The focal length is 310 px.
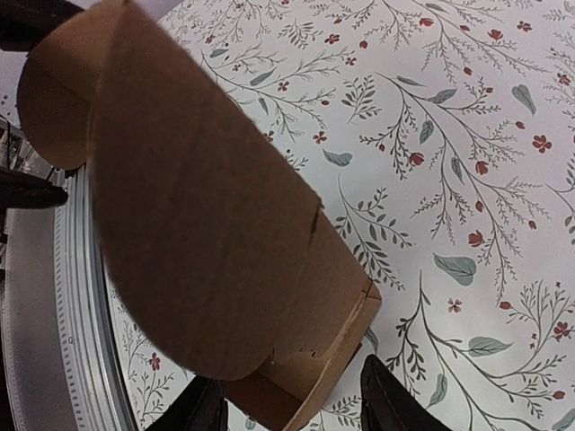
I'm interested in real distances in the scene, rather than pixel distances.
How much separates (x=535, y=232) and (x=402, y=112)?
0.146 meters

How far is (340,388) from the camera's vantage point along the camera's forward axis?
19.9cm

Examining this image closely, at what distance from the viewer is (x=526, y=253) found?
0.557 feet

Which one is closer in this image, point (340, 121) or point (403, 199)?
point (403, 199)

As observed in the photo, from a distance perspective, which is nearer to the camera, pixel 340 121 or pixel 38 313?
pixel 340 121

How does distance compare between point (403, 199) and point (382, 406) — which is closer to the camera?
point (382, 406)

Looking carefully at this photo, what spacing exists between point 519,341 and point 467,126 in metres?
0.169

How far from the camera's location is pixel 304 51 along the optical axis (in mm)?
310

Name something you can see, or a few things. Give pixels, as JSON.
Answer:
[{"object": "lid", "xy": [197, 206]}]

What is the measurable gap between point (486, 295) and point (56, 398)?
0.605 meters

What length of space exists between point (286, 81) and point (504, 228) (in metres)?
0.251

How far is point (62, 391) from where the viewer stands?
1.111 feet

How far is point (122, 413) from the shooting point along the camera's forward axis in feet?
0.923

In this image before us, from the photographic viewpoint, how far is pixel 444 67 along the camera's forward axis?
0.769 feet

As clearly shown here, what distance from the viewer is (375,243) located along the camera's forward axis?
22.1 centimetres

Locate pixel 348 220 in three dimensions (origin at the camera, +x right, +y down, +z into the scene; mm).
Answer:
(46, 5, 236)

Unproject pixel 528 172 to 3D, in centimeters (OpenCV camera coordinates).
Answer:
(18.2, -3.1, 18.2)

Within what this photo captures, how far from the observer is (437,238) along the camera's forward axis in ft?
0.664
